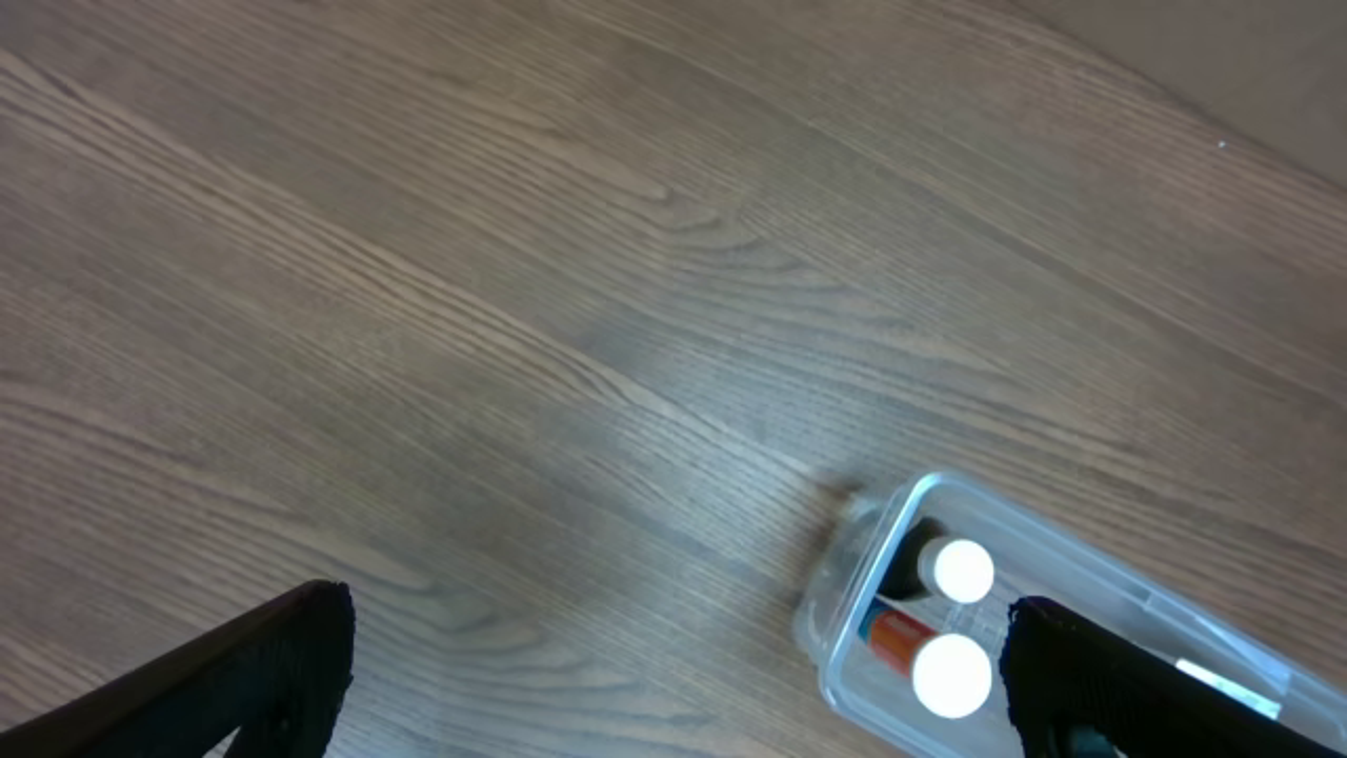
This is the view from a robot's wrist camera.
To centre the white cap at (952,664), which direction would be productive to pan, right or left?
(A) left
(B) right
(B)
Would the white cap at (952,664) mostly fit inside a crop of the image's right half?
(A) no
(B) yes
(B)
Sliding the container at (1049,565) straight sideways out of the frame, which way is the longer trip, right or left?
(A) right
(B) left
(B)
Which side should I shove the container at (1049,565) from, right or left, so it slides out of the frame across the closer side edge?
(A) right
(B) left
(B)
